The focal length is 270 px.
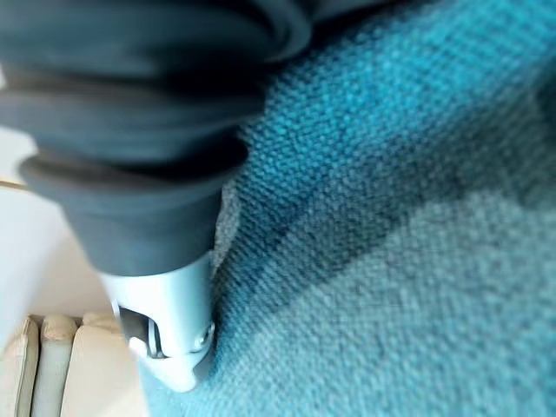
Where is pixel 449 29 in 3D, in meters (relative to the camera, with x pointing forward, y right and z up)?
(0.060, 0.041, 0.042)

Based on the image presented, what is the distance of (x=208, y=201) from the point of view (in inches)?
2.74

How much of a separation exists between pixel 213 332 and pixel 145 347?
20 mm

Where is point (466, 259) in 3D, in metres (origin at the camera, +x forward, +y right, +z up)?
(0.066, 0.048, -0.009)

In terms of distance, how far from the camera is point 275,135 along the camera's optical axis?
0.240ft

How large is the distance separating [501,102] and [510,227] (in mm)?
28

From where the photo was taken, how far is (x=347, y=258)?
3.21 inches

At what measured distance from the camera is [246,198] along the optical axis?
0.081 metres

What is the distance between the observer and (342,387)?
0.280 feet

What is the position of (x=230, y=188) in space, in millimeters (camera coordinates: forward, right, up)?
(80, -10, 10)

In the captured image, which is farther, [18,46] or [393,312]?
[393,312]

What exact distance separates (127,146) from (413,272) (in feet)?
0.249

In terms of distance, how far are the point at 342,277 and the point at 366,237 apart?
0.045 ft

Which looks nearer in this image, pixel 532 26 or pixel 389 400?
pixel 532 26

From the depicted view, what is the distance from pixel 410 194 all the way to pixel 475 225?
16mm

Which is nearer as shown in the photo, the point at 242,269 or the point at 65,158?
the point at 65,158

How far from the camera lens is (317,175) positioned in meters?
0.077

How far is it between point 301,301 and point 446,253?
4.2cm

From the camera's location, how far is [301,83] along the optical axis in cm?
7.2

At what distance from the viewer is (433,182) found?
70 mm

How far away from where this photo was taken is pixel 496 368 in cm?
6.0
